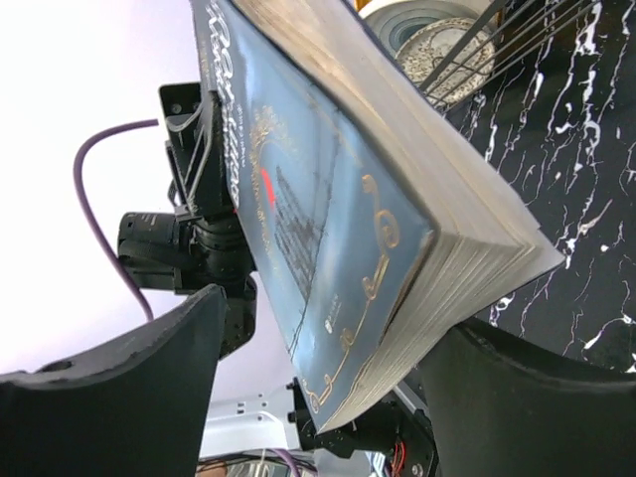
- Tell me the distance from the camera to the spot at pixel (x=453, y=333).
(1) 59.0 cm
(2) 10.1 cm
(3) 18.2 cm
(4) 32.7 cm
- (2) 10.1 cm
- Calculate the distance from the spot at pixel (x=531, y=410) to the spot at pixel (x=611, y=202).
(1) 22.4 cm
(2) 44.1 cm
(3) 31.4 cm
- (3) 31.4 cm
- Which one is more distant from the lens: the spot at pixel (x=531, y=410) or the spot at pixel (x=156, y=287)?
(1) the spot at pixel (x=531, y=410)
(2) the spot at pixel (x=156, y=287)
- (2) the spot at pixel (x=156, y=287)
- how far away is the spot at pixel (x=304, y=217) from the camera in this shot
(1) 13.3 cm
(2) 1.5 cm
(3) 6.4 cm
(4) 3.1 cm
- (1) 13.3 cm
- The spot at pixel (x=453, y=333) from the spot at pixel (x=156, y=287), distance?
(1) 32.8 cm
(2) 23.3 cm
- (1) 32.8 cm
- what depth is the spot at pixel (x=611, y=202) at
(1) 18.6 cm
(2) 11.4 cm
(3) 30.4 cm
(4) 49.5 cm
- (3) 30.4 cm
